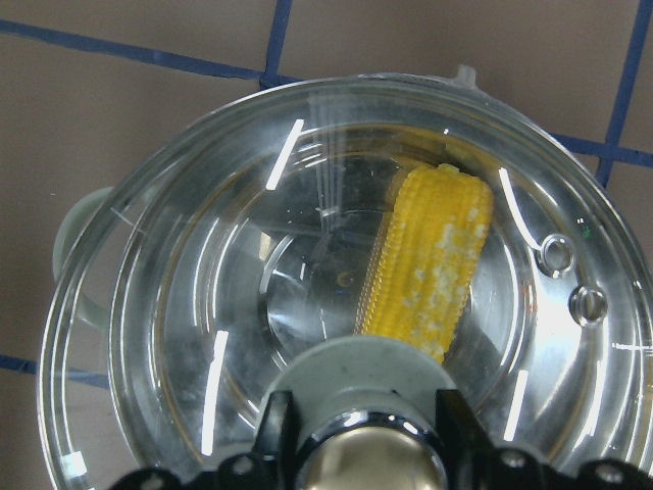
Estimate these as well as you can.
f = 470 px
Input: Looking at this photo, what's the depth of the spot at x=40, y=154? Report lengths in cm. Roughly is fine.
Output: about 34 centimeters
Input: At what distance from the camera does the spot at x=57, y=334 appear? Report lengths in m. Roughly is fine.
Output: about 0.18 meters
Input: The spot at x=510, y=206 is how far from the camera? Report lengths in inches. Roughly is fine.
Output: about 9 inches
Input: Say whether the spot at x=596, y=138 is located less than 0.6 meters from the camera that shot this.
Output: yes
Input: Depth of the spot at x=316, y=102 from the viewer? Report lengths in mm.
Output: about 198 millimeters
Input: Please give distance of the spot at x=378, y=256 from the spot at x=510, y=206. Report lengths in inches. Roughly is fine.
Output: about 3 inches
